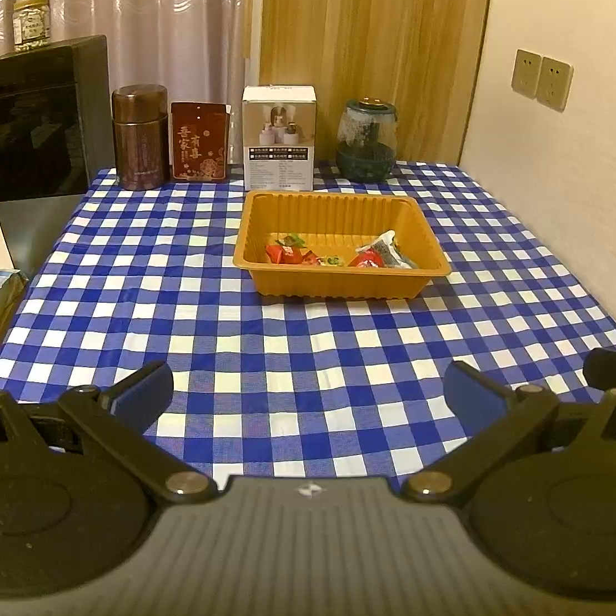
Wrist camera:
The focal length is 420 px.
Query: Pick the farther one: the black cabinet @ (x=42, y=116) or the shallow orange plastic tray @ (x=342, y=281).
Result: black cabinet
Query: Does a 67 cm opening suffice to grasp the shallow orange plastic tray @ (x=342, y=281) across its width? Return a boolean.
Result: true
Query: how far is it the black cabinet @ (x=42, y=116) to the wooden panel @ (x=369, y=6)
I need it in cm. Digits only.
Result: 78
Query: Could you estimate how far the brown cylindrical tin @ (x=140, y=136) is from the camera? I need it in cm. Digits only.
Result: 70
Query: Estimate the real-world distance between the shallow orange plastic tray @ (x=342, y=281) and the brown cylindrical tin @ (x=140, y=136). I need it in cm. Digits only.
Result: 48
